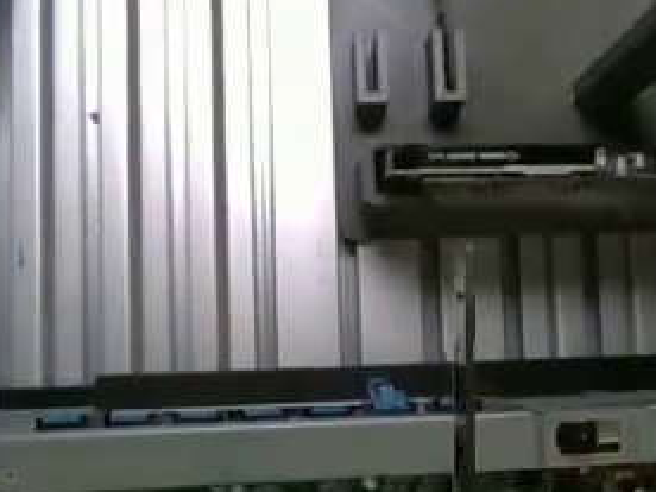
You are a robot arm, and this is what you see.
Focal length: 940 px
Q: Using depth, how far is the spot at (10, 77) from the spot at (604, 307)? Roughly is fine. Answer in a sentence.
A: My estimate is 30 cm.
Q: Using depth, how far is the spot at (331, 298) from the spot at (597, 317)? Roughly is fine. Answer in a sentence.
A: My estimate is 13 cm.
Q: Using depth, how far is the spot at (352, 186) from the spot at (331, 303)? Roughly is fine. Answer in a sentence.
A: My estimate is 6 cm.
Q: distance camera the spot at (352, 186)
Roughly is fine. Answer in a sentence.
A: It's about 45 cm away.
